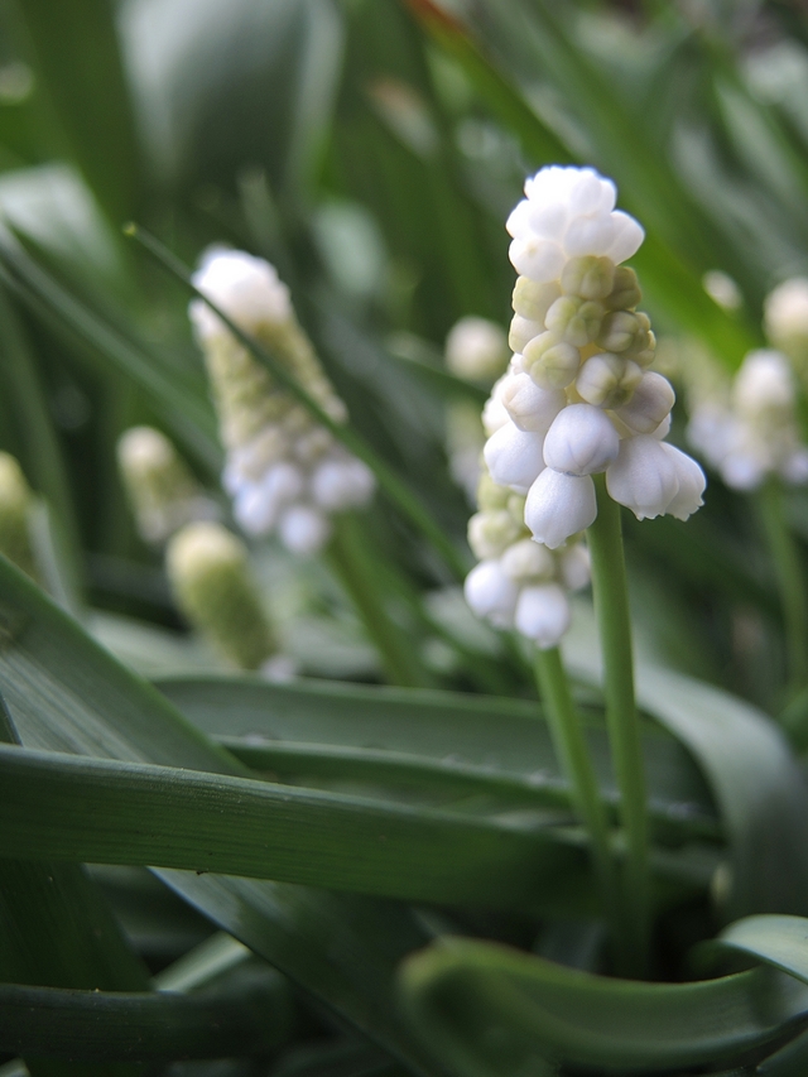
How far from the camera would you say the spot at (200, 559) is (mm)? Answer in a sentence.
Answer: That's 184mm.
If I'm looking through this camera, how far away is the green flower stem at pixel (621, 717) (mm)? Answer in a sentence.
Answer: I'd say 122mm.
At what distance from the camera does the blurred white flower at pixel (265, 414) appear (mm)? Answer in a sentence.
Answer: Its depth is about 157mm.
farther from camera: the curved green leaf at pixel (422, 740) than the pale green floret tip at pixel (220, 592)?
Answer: no
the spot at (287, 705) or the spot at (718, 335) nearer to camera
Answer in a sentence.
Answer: That's the spot at (287, 705).
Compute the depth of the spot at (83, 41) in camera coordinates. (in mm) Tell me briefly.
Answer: Roughly 241mm from the viewpoint.
